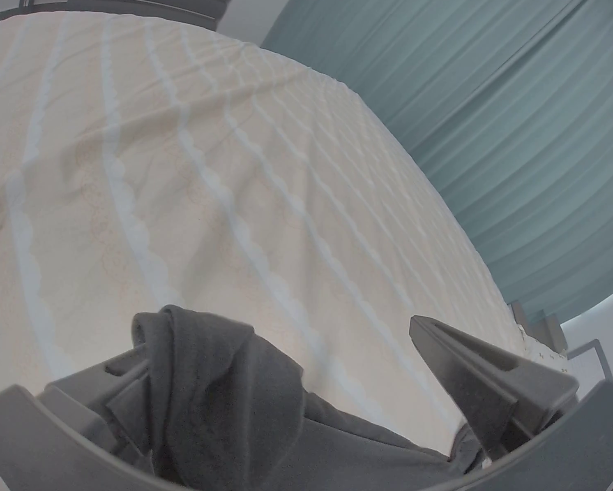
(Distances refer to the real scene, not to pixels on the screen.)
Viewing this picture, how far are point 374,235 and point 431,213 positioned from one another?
413 mm

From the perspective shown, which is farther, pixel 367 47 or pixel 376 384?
pixel 367 47

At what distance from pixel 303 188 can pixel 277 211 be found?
62 millimetres

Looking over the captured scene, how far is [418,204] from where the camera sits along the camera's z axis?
547mm

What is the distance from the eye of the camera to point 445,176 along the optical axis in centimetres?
112.3

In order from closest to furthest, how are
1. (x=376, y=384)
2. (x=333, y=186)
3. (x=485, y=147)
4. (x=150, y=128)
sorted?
(x=150, y=128) < (x=376, y=384) < (x=333, y=186) < (x=485, y=147)

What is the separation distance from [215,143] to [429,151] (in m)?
1.338

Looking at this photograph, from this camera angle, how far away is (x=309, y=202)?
247mm

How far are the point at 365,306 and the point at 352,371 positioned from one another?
0.235ft

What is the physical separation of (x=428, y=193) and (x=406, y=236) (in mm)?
481

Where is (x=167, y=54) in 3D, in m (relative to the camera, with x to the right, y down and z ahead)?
(-0.217, -0.281, 0.211)

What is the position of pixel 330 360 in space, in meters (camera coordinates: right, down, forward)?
(0.020, 0.096, 0.169)

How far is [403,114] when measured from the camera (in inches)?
44.02

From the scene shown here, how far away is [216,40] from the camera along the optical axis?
316 mm

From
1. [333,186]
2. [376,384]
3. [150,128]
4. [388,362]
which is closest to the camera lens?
[150,128]

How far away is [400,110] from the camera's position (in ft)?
3.679

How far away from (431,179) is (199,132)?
1371mm

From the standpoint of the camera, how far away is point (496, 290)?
774 mm

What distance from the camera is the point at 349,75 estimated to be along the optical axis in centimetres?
120.9

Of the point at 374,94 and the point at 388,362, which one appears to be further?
the point at 374,94

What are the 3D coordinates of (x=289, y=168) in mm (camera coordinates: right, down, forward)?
(-22, -95, 254)

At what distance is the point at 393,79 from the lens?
105.7cm

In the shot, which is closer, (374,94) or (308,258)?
(308,258)
